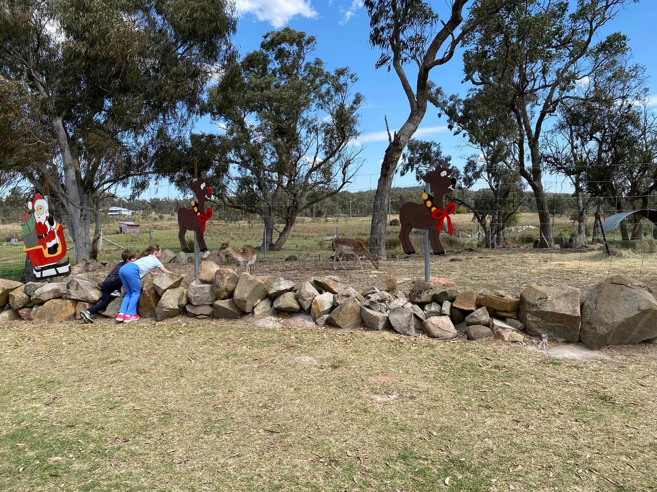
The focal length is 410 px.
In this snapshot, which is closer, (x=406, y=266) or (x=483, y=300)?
(x=483, y=300)

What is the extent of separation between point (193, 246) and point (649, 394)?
14819 millimetres

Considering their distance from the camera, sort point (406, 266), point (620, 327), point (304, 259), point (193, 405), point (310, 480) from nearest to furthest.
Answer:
point (310, 480) → point (193, 405) → point (620, 327) → point (406, 266) → point (304, 259)

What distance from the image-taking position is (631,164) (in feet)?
51.7

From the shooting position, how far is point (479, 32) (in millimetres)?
17516

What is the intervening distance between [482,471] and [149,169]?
1558cm

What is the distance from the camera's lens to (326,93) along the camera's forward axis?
1781 cm

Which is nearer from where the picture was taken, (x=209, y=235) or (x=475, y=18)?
(x=475, y=18)

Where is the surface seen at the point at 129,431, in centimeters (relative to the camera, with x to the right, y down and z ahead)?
(-165, 154, 338)

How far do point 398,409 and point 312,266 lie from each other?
7.33 m

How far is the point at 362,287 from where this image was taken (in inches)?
305

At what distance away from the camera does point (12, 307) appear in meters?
7.34

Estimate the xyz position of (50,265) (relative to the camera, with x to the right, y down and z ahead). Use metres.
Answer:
(-6.20, 0.43, 9.12)

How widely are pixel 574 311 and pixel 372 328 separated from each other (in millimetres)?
2613

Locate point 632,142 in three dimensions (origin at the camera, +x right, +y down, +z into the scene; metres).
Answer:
(14.02, -4.80, 18.86)

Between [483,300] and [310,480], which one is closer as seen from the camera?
[310,480]

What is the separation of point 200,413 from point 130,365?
1.74 meters

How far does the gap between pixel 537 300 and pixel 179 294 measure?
18.1 ft

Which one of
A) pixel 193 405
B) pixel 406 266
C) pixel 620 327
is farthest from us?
pixel 406 266

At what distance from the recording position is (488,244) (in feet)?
60.4

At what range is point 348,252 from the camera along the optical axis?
10.3m

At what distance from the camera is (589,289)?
7.25 meters

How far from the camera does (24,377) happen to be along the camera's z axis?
4.64 meters
